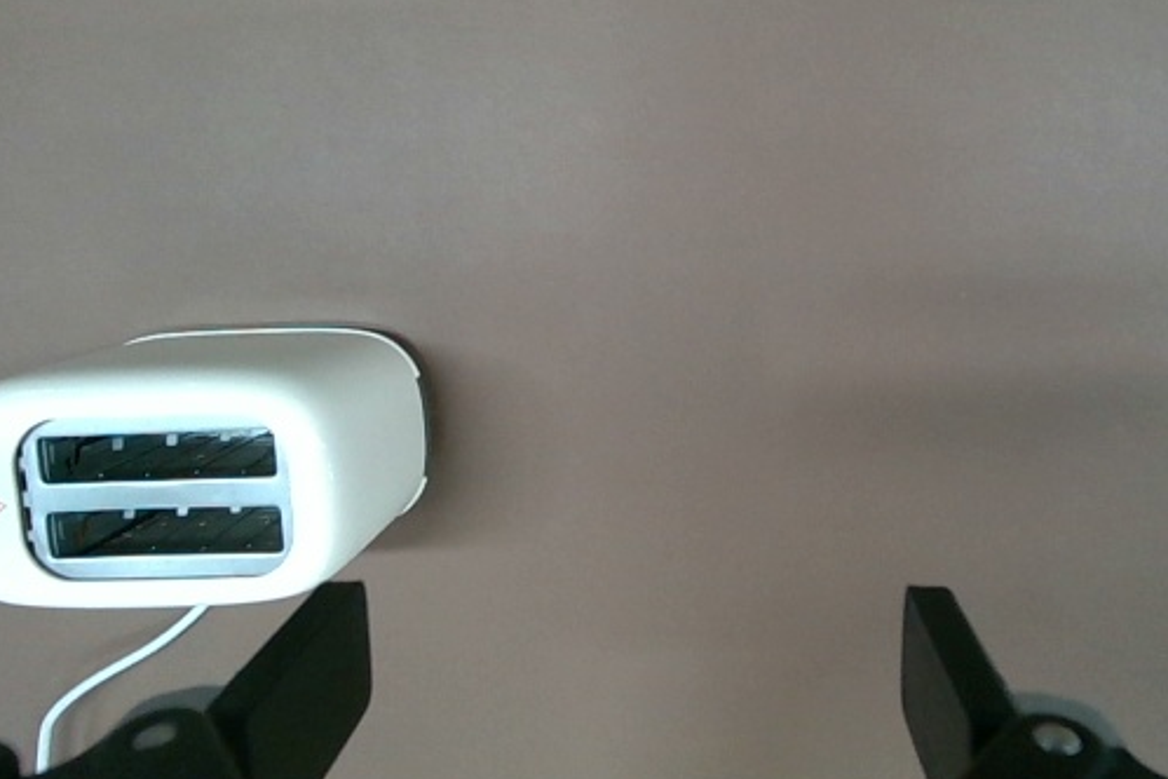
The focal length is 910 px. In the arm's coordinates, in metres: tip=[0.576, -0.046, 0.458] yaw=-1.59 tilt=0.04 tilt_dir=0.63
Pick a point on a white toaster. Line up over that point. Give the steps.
White toaster: pixel (181, 470)
Going straight down, the gripper lands at: (693, 347)
Offset right in the picture ≈ -0.278 m
Offset up in the picture ≈ -0.047 m
Picture right, in the arm's axes = (cos(yaw), sin(yaw)) = (cos(-1.59), sin(-1.59)) = (-0.019, -1.000)
Picture up, in the arm's axes = (-sin(yaw), cos(yaw)) = (1.000, -0.019)
Move = offset right · picture right + offset up · picture up = -0.278 · (-0.019, -1.000) + (-0.047) · (1.000, -0.019) = (-0.042, 0.279) m
Target = tip + move = (0.576, -0.046) + (-0.042, 0.279) = (0.534, 0.233) m
Length of the move = √((-0.042)² + 0.279²) = 0.282 m
Already lined up (within 0.02 m)? 0.282 ≥ 0.02, so no
